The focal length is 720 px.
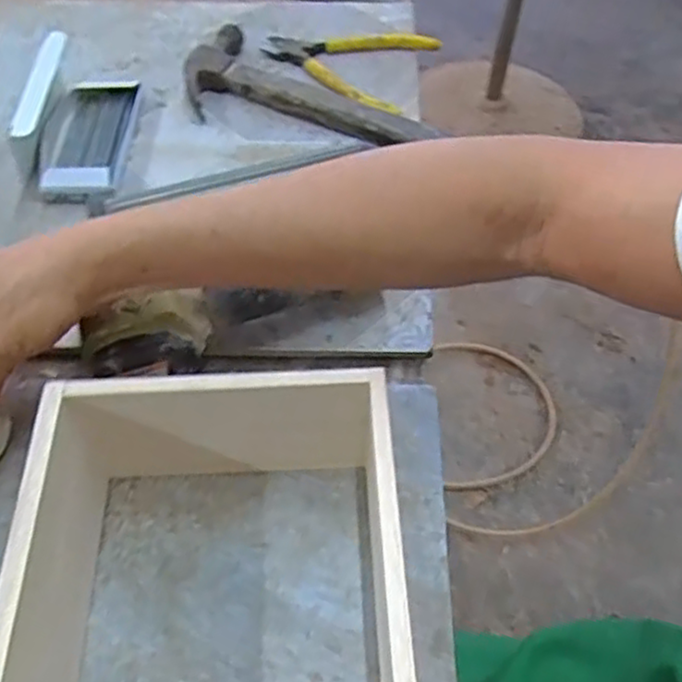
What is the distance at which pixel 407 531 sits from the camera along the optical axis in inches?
15.75

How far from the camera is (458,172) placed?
1.051 feet

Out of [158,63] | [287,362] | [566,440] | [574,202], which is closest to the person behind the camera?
[574,202]

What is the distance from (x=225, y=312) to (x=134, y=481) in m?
0.113

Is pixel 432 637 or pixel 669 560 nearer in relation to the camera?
pixel 432 637

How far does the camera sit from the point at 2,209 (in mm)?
538

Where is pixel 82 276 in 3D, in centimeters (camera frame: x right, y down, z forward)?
(-12.6, -3.1, 34.9)

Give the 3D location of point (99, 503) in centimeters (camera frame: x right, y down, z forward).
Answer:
(-13.5, 9.1, 40.2)

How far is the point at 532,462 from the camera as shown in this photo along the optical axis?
115.6cm

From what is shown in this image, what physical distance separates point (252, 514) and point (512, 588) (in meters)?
0.744

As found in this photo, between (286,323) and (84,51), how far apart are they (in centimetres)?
35.9

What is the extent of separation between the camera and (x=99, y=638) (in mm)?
364

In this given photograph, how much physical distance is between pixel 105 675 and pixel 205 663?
1.92 inches

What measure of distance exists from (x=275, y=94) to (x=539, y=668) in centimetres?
46.1

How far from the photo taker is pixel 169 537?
1.297 ft

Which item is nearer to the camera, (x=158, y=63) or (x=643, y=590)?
(x=158, y=63)

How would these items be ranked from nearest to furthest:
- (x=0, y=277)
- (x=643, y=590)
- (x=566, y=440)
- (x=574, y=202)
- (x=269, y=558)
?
(x=574, y=202) < (x=0, y=277) < (x=269, y=558) < (x=643, y=590) < (x=566, y=440)

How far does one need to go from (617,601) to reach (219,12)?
3.043 ft

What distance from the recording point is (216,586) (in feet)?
1.244

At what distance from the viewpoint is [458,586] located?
3.382 ft

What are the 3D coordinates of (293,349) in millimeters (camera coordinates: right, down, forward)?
(-31, 6, 466)

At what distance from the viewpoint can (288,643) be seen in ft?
1.189
